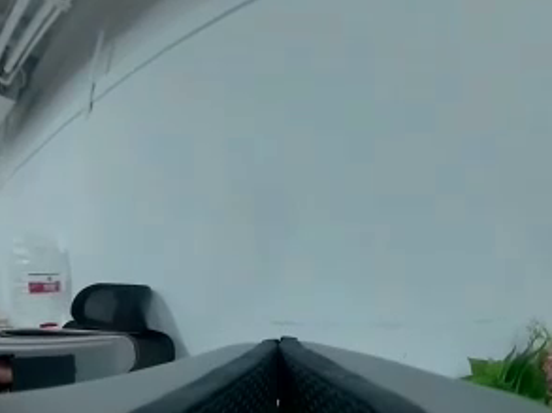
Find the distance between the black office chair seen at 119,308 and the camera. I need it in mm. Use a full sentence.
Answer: The picture puts the black office chair seen at 119,308 at a depth of 837 mm.
